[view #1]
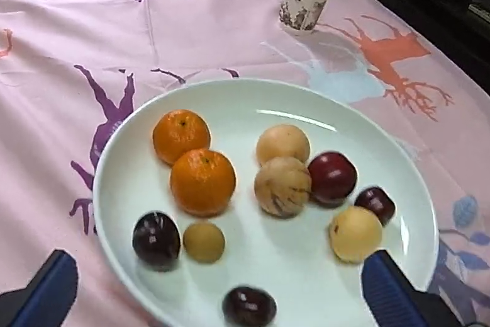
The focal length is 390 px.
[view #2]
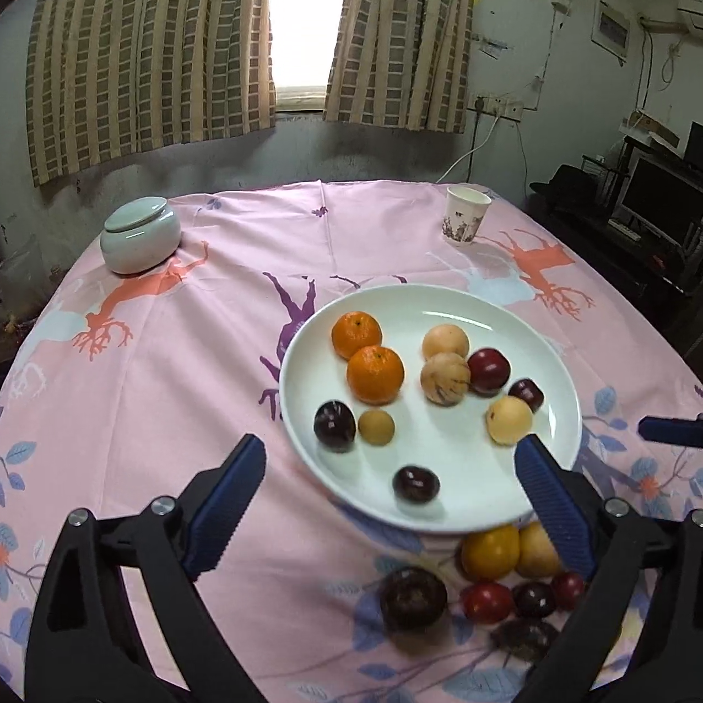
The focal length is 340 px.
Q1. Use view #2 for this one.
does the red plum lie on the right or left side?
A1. right

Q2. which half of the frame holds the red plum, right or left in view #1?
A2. right

